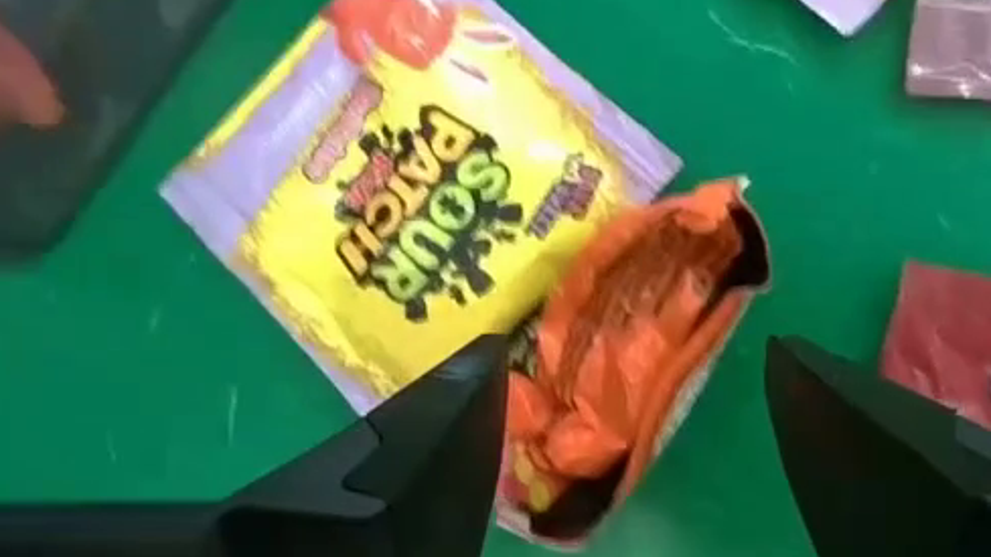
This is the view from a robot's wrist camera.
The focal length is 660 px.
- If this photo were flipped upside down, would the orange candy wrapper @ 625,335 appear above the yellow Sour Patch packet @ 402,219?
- yes
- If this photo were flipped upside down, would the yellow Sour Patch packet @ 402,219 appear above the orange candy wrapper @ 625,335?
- no
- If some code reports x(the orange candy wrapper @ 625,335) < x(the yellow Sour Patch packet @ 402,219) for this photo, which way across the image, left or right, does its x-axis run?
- left
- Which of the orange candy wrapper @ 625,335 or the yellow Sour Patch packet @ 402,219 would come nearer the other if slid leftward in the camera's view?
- the orange candy wrapper
